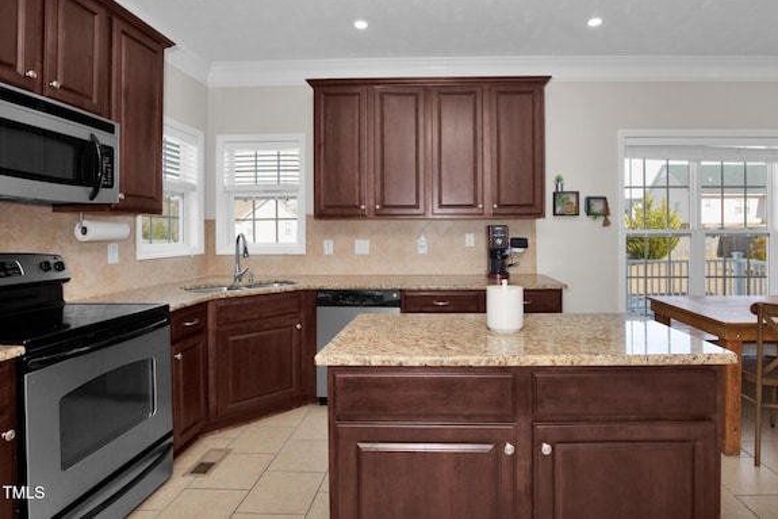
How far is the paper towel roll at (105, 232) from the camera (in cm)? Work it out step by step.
Opposite edges: (74, 231), (130, 231)
Real size: about 31.8 cm
Apparent size = 130 - 74 = 56 px
Focal length: about 470 px
Depth = focal length * real size / apparent size = 470 * 31.8 / 56 = 266.9 cm
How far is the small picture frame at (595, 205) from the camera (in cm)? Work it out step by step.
Opposite edges: (584, 206), (609, 206)
Real size: about 21.0 cm
Apparent size = 609 - 584 = 25 px
Depth = focal length * real size / apparent size = 470 * 21.0 / 25 = 394.8 cm
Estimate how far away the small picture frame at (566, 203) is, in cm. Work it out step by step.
Opposite edges: (552, 203), (579, 203)
Real size: about 22.8 cm
Apparent size = 579 - 552 = 27 px
Depth = focal length * real size / apparent size = 470 * 22.8 / 27 = 396.9 cm
